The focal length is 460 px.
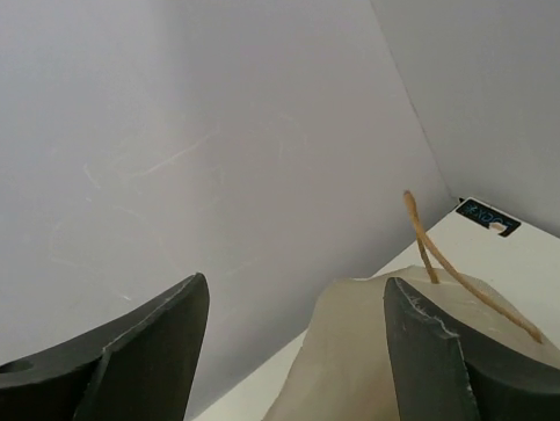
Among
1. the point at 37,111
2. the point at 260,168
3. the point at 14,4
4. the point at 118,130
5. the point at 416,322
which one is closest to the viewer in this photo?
the point at 416,322

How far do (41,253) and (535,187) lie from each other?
24.57 inches

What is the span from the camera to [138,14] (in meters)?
0.52

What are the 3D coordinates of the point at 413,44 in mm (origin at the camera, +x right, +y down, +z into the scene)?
(173, -214, 586)

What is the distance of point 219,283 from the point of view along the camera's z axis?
0.67 m

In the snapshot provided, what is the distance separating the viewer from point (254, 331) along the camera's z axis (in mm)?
717

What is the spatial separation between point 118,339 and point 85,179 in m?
0.51

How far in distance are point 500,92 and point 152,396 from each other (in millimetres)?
522

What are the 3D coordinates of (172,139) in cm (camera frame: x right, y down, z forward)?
(-13.2, -8.6, 57.7)

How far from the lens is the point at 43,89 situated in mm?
513

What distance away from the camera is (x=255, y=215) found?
651 millimetres

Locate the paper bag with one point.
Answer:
(333, 418)

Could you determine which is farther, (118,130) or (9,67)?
(118,130)

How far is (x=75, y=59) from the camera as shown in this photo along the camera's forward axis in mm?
515

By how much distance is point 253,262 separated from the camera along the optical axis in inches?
26.57

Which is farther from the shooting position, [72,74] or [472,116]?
[472,116]

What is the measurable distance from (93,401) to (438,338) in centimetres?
6.5

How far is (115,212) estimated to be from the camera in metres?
0.58
